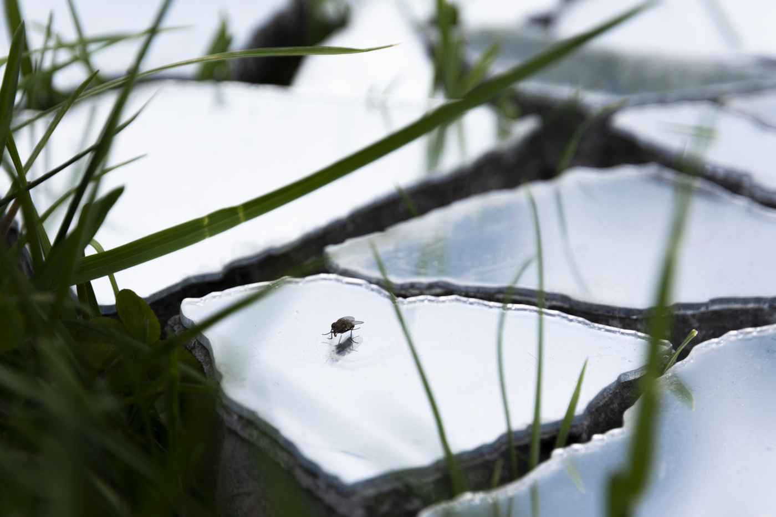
The estimated depth of the large mirror fragment at (382, 387) from the camera is 6.1 inches.
